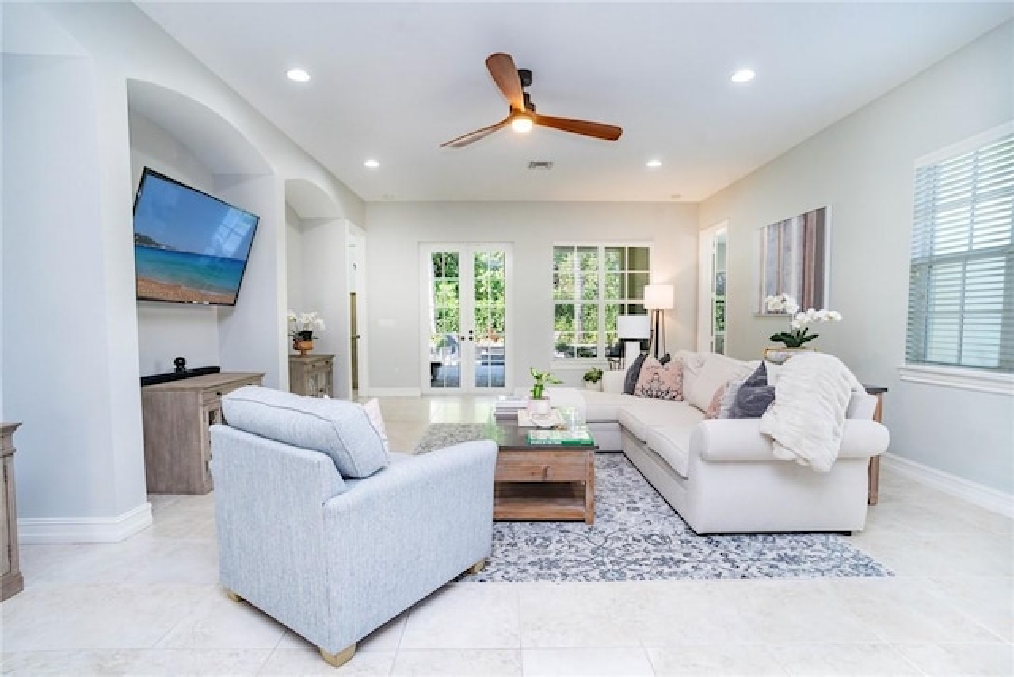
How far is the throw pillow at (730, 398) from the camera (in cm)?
257.6
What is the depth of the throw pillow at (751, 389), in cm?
239.6
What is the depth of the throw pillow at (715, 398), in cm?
279.9
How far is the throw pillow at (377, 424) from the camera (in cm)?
198.9
